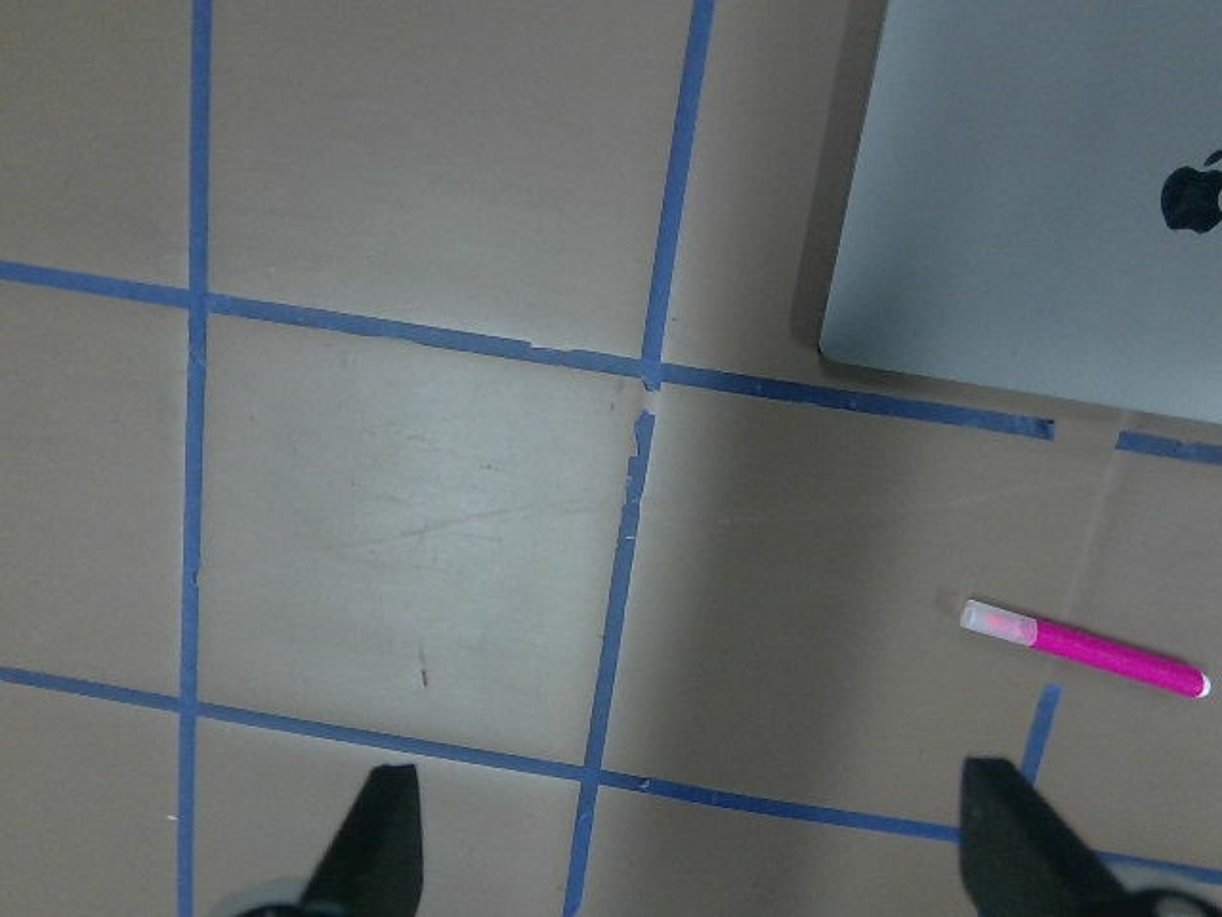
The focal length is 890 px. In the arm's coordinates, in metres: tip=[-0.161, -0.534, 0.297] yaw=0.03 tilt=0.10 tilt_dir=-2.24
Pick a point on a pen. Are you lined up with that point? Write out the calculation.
Pen: at (1062, 640)
Spot straight below the gripper: (681, 459)
Offset right in the image ~ 0.197 m
Offset up in the image ~ -0.098 m
Image right, in the arm's axes = (cos(yaw), sin(yaw)) = (cos(0.03), sin(0.03)) = (1.000, 0.030)
Image up, in the arm's axes = (-sin(yaw), cos(yaw)) = (-0.030, 1.000)
Move = offset right * image right + offset up * image up = 0.197 * (1.000, 0.030) + (-0.098) * (-0.030, 1.000) = (0.200, -0.092) m
Goal = tip + move = (-0.161, -0.534) + (0.200, -0.092) = (0.039, -0.626) m
Length of the move = sqrt(0.200**2 + (-0.092)**2) = 0.220 m
Lined up (within 0.02 m)? 0.220 >= 0.02, so no
